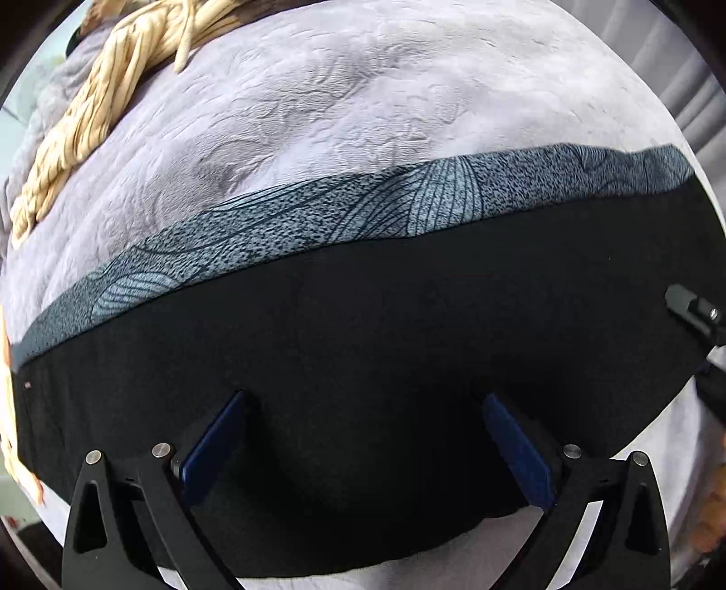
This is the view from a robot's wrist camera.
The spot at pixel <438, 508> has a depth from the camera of 97 millimeters.
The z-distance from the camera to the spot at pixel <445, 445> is 102 millimeters.
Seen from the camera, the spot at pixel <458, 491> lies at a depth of 97 millimeters.
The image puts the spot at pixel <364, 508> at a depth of 98 millimeters.
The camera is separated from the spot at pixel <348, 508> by 99 millimeters.
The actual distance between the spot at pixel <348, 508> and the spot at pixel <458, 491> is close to 48 millimeters.
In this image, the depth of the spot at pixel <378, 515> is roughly 97 millimeters.
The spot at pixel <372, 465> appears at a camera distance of 101 millimeters.
